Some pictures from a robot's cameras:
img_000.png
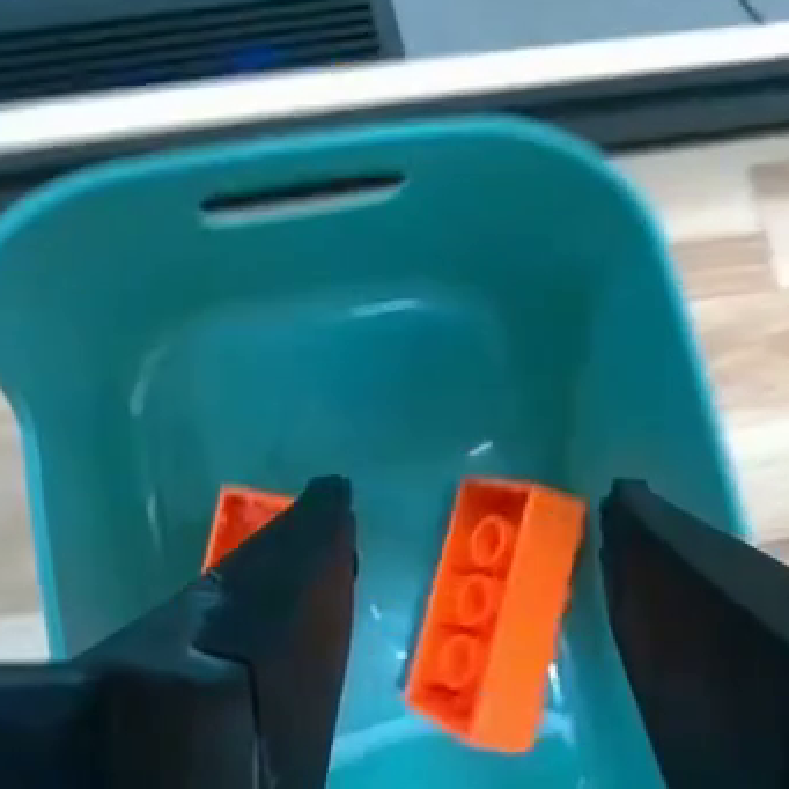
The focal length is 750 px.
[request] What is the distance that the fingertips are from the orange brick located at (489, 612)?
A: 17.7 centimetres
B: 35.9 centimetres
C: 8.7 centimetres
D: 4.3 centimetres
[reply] C: 8.7 centimetres
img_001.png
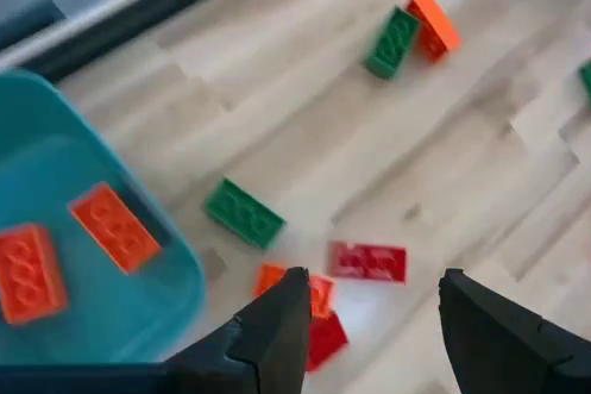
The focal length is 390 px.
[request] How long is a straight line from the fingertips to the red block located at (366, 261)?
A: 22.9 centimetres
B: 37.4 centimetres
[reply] A: 22.9 centimetres
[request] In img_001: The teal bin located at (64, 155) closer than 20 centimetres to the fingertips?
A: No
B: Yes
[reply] A: No
